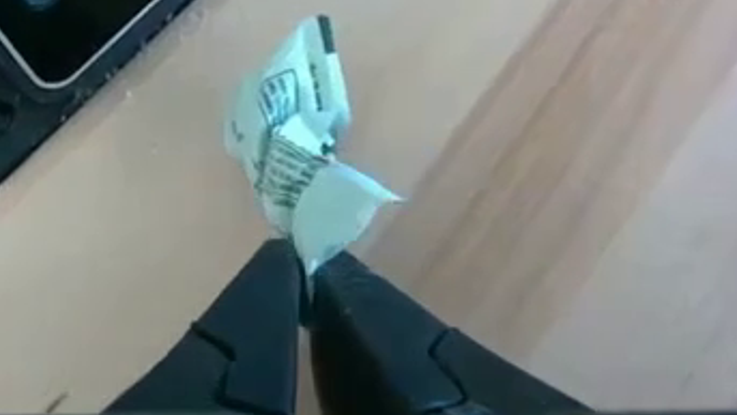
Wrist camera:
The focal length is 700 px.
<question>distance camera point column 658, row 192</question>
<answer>12.5 cm</answer>
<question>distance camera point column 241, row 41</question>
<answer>14.2 cm</answer>
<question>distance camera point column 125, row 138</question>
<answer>13.3 cm</answer>
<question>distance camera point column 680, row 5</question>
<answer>14.2 cm</answer>
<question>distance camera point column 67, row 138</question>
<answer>13.4 cm</answer>
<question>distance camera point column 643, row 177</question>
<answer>12.7 cm</answer>
